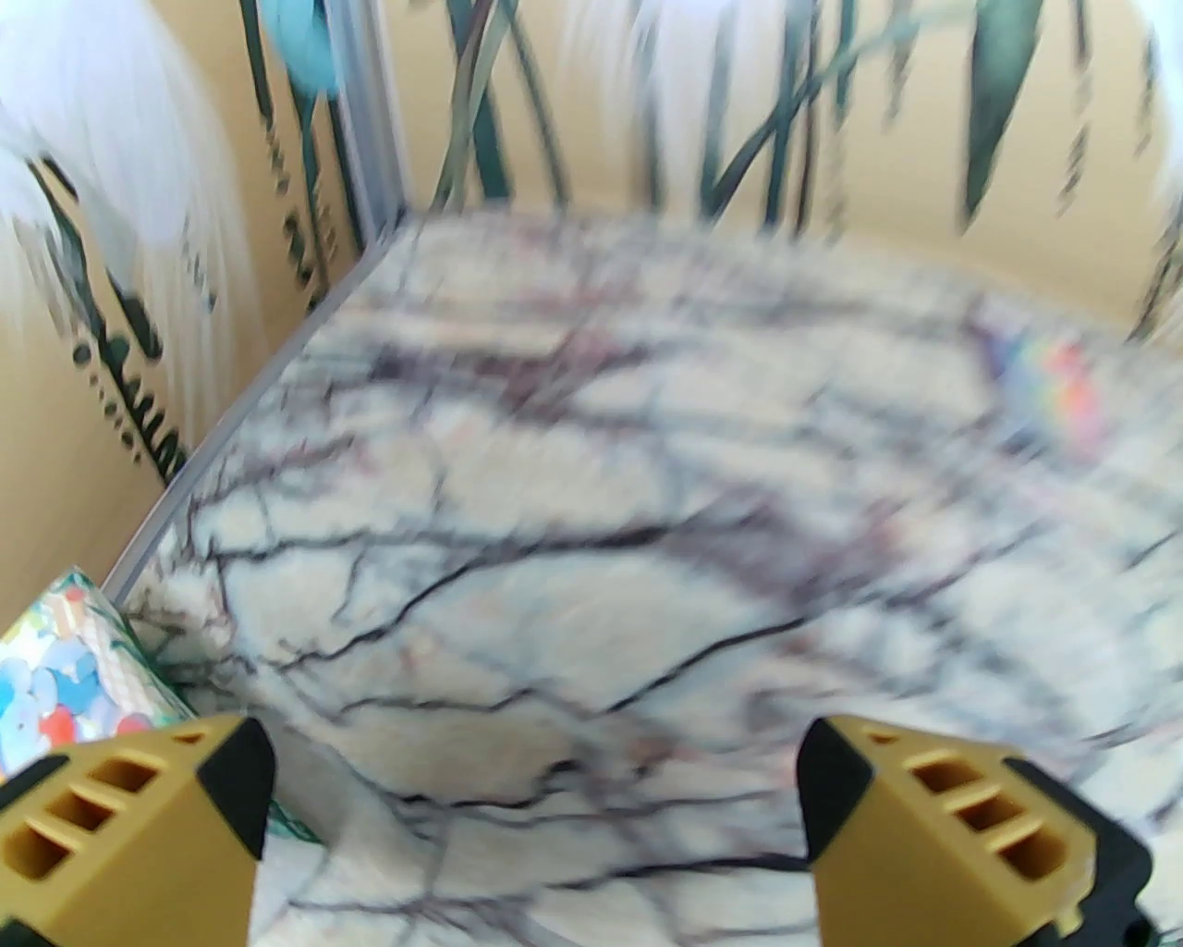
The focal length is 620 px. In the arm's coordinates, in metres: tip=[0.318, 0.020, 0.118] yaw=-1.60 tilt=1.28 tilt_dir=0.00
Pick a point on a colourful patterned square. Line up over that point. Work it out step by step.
Colourful patterned square: at (55, 666)
Where the gripper would land: (537, 844)
Error right in the image ≈ -0.159 m
Error up in the image ≈ 0.027 m
Image right, in the arm's axes = (cos(yaw), sin(yaw)) = (cos(-1.60), sin(-1.60)) = (-0.029, -1.000)
Image up, in the arm's axes = (-sin(yaw), cos(yaw)) = (1.000, -0.029)
Move = error right × image right + error up × image up = -0.159 × (-0.029, -1.000) + 0.027 × (1.000, -0.029) = (0.032, 0.158) m
New position = tip + move = (0.318, 0.020) + (0.032, 0.158) = (0.350, 0.178) m
Distance to move = √(0.032² + 0.158²) = 0.161 m
Lined up before moving (within 0.02 m)? 0.161 ≥ 0.02, so no
